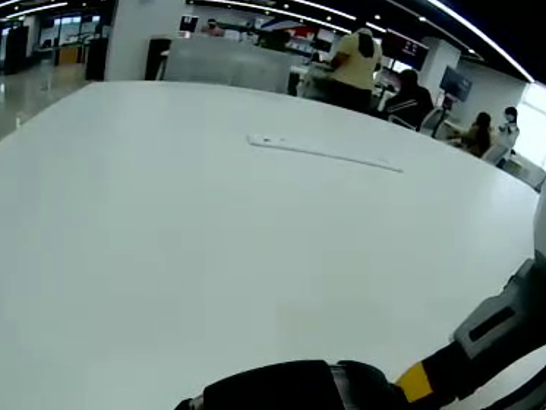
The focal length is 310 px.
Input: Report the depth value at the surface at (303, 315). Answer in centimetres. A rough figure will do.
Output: Roughly 20 centimetres.
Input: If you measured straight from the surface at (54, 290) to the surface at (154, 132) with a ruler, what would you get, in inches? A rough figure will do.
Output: Roughly 13 inches.
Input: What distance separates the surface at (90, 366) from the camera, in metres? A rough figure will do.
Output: Roughly 0.13 metres.
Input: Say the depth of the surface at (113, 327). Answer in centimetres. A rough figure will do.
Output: Roughly 16 centimetres.
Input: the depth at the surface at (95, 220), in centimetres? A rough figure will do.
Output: Roughly 24 centimetres.
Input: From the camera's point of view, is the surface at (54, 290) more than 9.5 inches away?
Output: No.
